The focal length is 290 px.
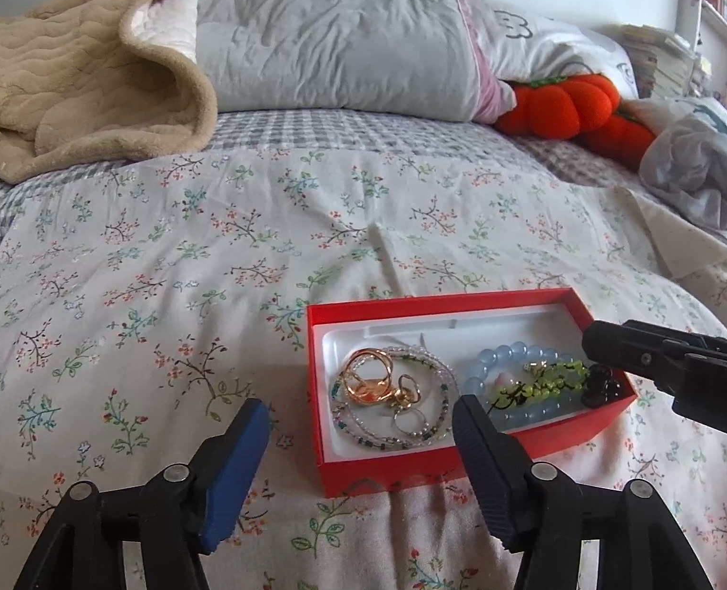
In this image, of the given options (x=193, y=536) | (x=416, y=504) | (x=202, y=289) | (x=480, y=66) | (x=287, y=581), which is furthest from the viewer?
(x=480, y=66)

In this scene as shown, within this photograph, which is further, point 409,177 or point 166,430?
point 409,177

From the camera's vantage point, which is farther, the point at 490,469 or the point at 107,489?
the point at 107,489

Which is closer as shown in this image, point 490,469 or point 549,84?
point 490,469

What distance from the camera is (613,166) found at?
1.905 ft

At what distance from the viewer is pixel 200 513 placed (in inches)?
2.37

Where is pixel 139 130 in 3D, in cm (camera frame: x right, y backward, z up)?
(-33.7, -41.0, 25.3)

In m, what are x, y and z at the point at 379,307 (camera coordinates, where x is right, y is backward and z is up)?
(0.009, -0.197, -0.007)

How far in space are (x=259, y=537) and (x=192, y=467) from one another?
10.7 cm

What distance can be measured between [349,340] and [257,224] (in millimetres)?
227

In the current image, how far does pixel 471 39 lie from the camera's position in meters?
0.548

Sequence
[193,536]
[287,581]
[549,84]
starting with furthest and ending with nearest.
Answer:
[549,84] > [287,581] > [193,536]

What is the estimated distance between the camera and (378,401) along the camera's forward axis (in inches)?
6.69

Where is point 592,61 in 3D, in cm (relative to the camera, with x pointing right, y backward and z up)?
(57.4, -59.6, 59.6)

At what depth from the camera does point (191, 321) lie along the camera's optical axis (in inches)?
9.59

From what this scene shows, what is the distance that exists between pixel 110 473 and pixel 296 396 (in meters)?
0.131

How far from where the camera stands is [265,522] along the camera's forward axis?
0.489 ft

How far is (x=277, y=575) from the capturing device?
0.420 feet

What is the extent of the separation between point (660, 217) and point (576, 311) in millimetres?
376

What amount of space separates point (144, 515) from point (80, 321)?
259 millimetres

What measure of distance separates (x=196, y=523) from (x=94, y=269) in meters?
0.340

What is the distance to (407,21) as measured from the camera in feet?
1.738

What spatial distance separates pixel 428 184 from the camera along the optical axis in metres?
0.403
